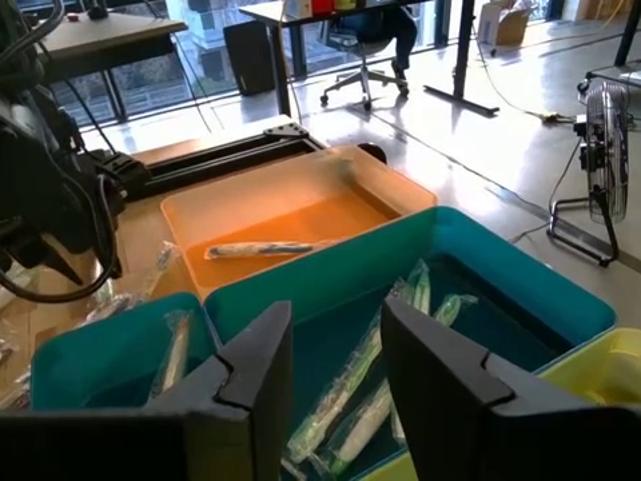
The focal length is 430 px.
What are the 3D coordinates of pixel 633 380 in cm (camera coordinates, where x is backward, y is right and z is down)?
(-29.9, 21.2, 9.5)

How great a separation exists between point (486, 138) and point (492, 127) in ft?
0.559

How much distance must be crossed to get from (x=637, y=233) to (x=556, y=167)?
59.6 centimetres

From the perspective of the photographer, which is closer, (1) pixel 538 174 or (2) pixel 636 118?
(1) pixel 538 174

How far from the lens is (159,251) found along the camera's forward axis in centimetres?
50.8

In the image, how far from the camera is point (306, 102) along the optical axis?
3.473 meters

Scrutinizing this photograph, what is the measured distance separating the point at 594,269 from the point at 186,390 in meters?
1.895

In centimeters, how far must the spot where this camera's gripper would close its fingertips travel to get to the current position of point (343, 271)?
29.4

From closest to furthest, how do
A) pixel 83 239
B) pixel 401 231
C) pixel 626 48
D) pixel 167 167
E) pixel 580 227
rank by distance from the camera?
1. pixel 83 239
2. pixel 401 231
3. pixel 167 167
4. pixel 580 227
5. pixel 626 48

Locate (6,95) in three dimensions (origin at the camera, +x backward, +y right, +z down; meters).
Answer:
(-0.296, -0.225, -0.103)

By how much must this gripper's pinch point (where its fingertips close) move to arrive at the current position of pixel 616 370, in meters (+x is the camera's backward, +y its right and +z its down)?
(-0.197, 0.200, 0.072)

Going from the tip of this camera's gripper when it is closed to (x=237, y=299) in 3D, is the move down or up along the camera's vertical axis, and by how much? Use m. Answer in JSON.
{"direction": "down", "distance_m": 0.031}

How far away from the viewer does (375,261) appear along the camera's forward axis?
41.7 cm

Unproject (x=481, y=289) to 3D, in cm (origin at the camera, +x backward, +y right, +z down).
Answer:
(-40.4, 14.8, 4.5)

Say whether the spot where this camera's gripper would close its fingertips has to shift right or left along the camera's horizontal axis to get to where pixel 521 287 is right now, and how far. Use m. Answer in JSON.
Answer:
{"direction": "right", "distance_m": 0.163}

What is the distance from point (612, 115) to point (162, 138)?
2568 mm

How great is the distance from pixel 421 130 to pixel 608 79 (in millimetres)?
1435

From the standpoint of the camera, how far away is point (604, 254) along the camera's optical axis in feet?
5.546

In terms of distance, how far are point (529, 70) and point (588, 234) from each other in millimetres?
2313

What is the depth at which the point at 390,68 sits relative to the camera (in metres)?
3.609

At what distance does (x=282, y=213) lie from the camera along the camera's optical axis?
0.556 m

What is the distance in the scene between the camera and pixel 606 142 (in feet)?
5.266

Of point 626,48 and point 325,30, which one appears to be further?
point 626,48

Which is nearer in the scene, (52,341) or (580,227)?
(52,341)

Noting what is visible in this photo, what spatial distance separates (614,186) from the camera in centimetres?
159.8

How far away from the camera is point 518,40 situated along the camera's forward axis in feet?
13.792

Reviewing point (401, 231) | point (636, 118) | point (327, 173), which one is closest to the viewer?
point (401, 231)
